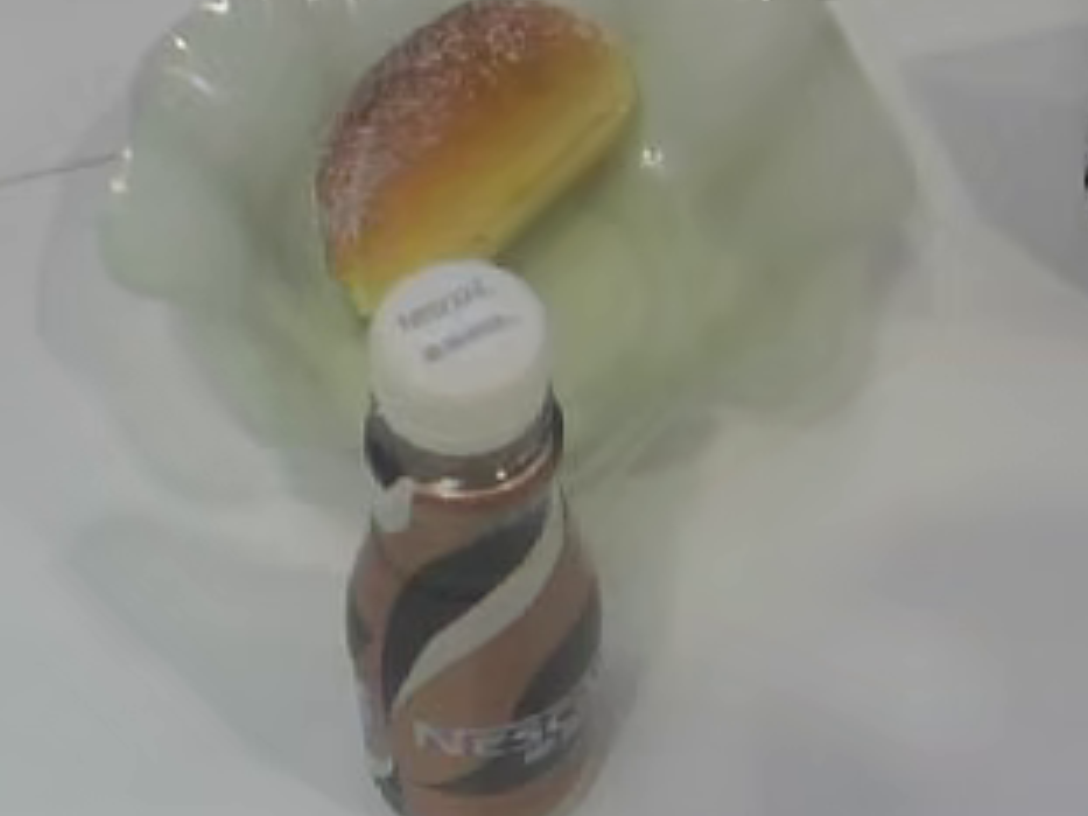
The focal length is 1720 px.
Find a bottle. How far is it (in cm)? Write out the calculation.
Pixel: (474, 607)
Edges: (362, 553), (585, 553)
Size in the image = 585 - 362 = 223 px
Actual size ≈ 4.6 cm
Distance from the camera = focal length × actual size / size in the image = 1720 × 4.6 / 223 = 35.5 cm
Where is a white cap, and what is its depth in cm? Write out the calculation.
Pixel: (456, 330)
Edges: (458, 264), (458, 457)
Size in the image = 457 - 264 = 193 px
Actual size ≈ 3.3 cm
Distance from the camera = focal length × actual size / size in the image = 1720 × 3.3 / 193 = 29.4 cm
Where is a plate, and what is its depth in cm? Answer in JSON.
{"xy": [704, 274], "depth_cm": 51.7}
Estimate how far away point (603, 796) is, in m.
0.437
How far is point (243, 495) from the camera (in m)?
0.487
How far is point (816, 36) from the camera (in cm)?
49.4
